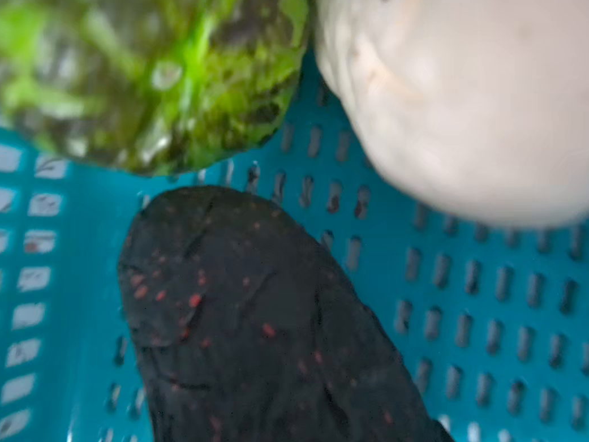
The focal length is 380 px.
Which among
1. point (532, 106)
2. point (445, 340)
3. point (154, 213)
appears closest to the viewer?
point (532, 106)

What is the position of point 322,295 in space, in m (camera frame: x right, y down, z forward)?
(0.005, 0.013, 0.071)

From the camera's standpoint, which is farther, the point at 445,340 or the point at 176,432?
the point at 445,340

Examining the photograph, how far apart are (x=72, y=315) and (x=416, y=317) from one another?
113mm

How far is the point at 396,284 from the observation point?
116mm

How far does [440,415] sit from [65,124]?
0.119 meters

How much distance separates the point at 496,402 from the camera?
0.112 metres

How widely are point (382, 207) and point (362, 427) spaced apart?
0.221 ft

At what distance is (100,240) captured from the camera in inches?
5.19

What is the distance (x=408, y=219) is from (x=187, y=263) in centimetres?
7.1

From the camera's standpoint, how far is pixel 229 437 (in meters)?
0.063

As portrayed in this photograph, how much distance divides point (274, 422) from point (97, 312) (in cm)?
9.5

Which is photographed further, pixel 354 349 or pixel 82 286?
pixel 82 286

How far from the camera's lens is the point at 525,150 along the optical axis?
0.052 m

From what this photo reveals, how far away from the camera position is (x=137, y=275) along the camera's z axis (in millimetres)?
72

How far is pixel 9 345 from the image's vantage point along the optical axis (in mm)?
117

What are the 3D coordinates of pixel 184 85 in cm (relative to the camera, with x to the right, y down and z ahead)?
(-1.8, -2.1, 6.5)

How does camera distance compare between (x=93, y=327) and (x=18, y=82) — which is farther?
(x=93, y=327)

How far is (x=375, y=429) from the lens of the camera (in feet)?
0.209

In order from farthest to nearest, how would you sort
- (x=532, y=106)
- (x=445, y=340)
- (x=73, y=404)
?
1. (x=73, y=404)
2. (x=445, y=340)
3. (x=532, y=106)

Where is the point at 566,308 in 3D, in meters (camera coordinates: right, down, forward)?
(0.080, 0.024, 0.108)

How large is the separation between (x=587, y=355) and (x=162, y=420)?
0.117 meters

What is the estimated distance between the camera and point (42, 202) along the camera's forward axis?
4.69 inches
